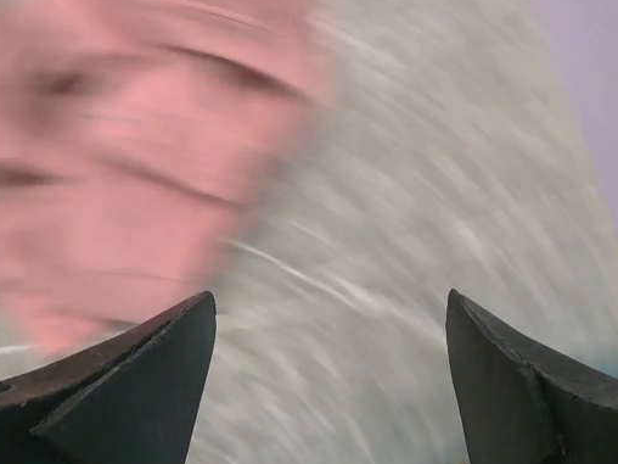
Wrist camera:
the depth at the spot at pixel x=354, y=151 in inches? Reply in plain English.
It's about 15.3 inches away.
the depth at the spot at pixel x=123, y=0 in inches? Reply in plain English.
It's about 11.5 inches away.
the depth at the spot at pixel x=414, y=363 in inches? Reply in plain English.
It's about 15.8 inches away.
the depth at the spot at pixel x=218, y=96 in inches? Reply in plain English.
It's about 11.4 inches away.
the depth at the spot at pixel x=76, y=375 in inches? Reply in plain English.
It's about 3.4 inches away.
the depth at the spot at pixel x=18, y=127 in inches? Reply in plain English.
It's about 10.9 inches away.
